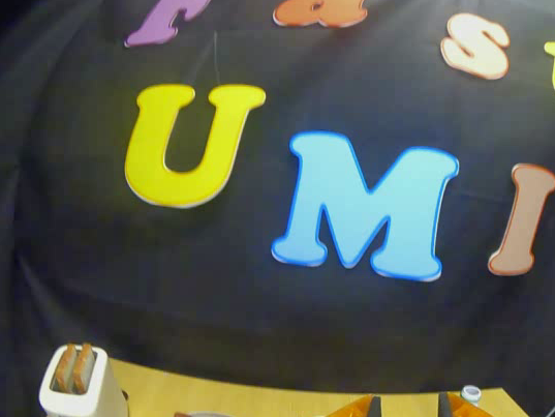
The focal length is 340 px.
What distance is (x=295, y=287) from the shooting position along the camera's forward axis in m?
0.698

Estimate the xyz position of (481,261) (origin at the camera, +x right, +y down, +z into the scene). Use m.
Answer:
(0.460, 0.132, 0.662)

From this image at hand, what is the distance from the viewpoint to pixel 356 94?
66.6cm

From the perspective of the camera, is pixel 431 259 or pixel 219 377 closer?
pixel 431 259

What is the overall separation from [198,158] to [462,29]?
682 millimetres

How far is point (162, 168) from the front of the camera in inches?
27.45

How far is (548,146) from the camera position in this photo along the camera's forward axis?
63.0 centimetres

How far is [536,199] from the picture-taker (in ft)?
2.100

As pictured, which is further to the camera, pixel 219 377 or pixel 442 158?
pixel 219 377

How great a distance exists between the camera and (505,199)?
64.8cm

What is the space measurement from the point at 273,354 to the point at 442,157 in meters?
0.628

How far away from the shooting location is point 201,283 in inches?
28.08

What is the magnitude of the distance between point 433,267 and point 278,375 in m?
0.469

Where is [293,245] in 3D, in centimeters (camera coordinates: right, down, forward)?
(3.1, 8.6, 69.3)

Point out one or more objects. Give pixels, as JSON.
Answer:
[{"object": "white toaster", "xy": [86, 409]}]

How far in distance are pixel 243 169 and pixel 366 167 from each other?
0.248m

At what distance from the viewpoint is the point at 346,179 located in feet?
2.219

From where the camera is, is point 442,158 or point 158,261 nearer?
point 442,158
